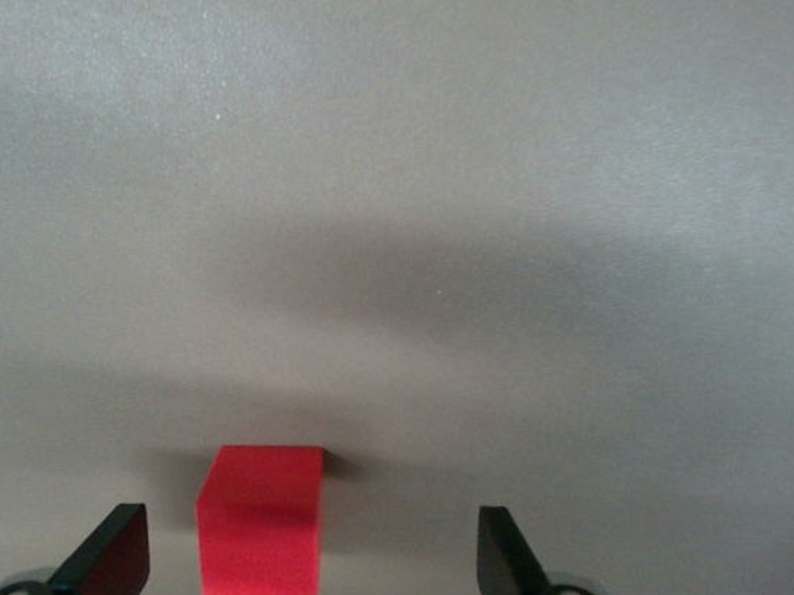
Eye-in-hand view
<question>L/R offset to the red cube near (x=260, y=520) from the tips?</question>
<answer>It's 1.5 centimetres left.</answer>
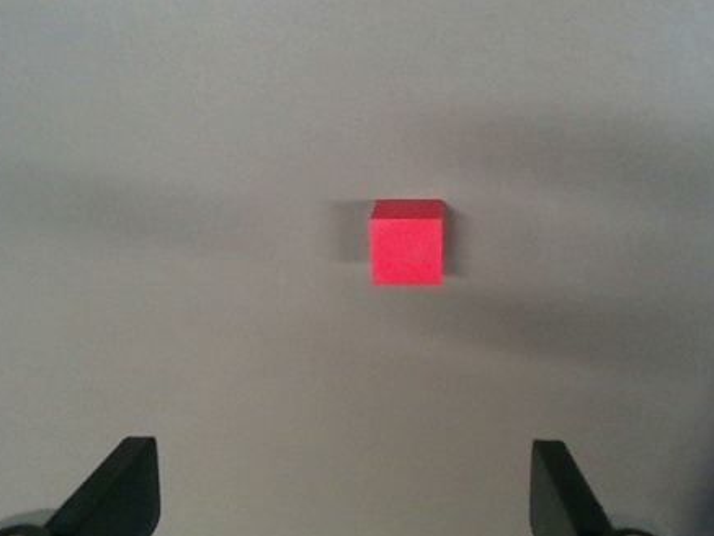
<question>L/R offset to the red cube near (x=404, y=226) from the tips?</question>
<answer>It's 1.9 centimetres right.</answer>
